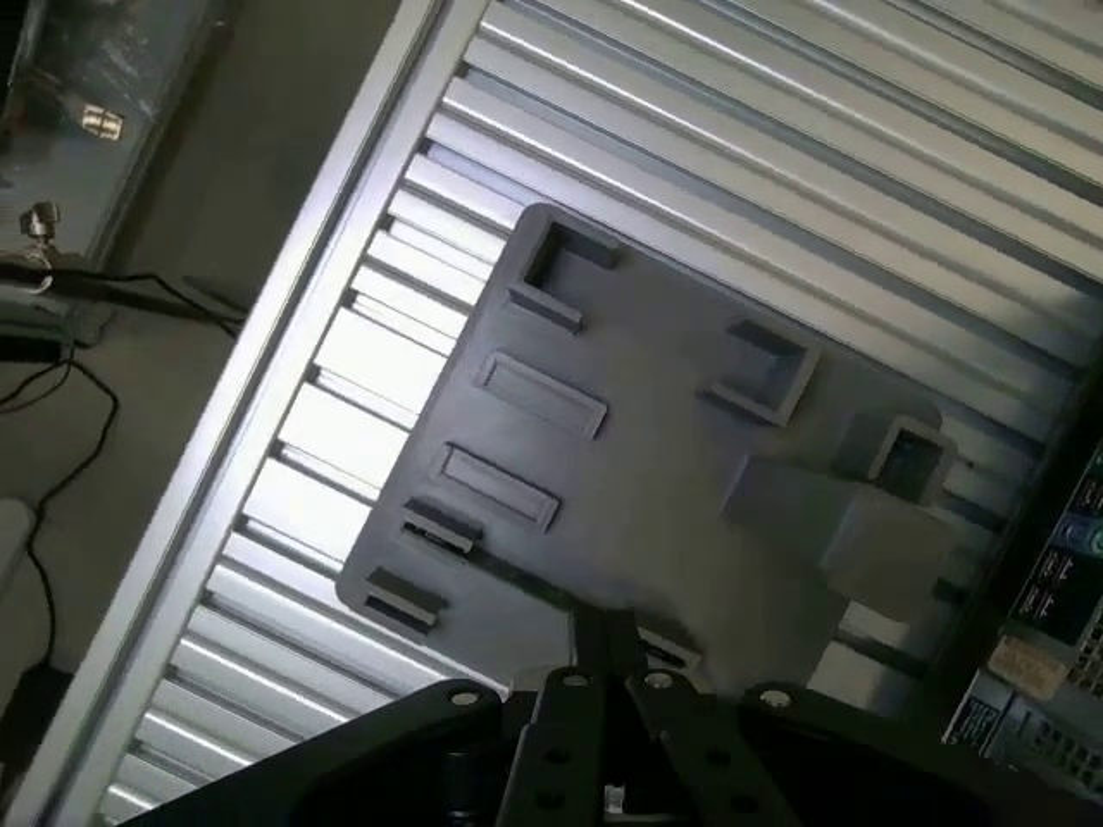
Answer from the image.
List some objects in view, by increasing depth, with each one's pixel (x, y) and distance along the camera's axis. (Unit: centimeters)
black electronic device: [705, 733], 8.9 cm
black electronic device: [1019, 684], 27.8 cm
gray plastic tray: [609, 422], 31.0 cm

